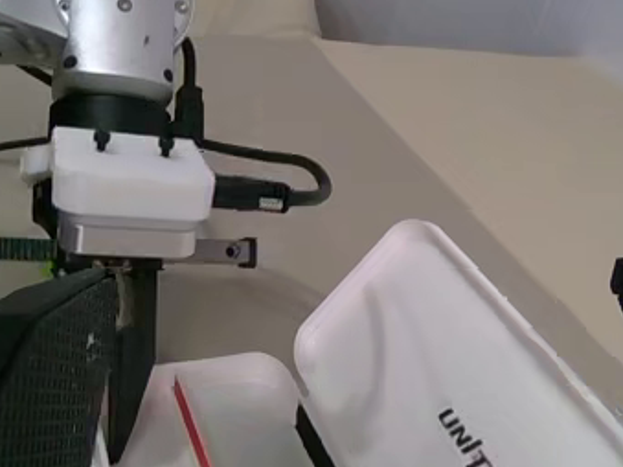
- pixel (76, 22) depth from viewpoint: 270mm
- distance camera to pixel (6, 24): 268mm
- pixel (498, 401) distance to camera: 257mm
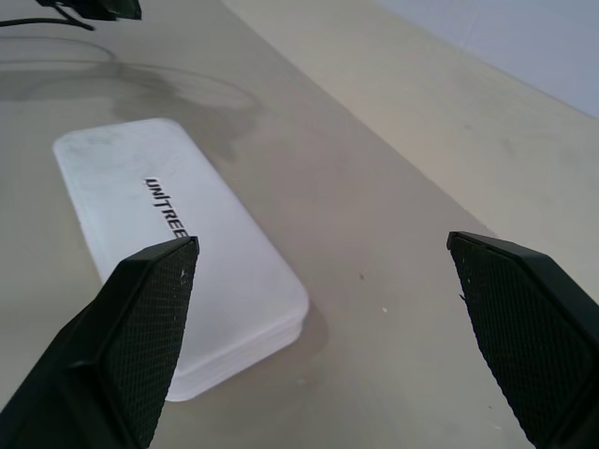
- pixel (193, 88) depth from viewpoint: 361mm
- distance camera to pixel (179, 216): 222mm
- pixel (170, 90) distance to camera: 350mm
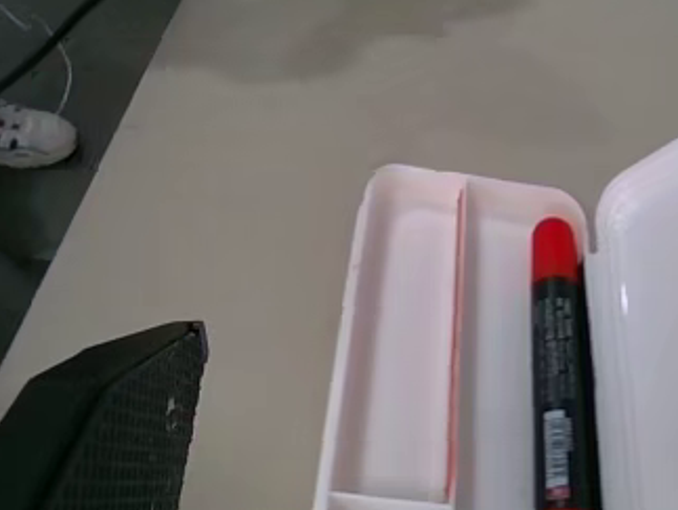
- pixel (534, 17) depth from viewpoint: 410mm
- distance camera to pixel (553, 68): 387mm
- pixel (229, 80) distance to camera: 373mm
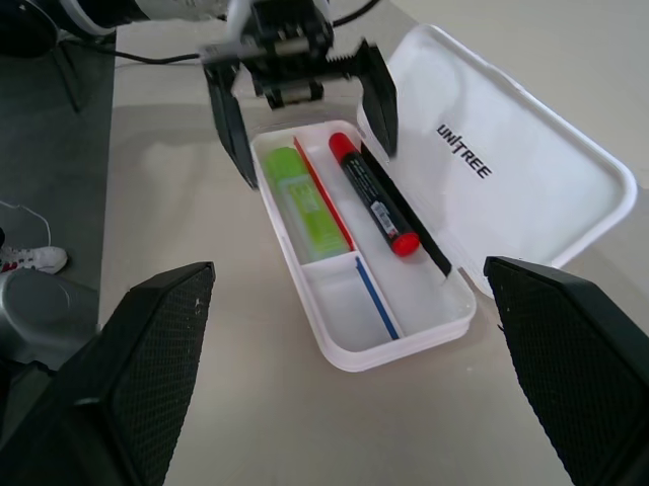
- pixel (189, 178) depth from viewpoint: 307mm
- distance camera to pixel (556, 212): 199mm
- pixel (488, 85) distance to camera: 237mm
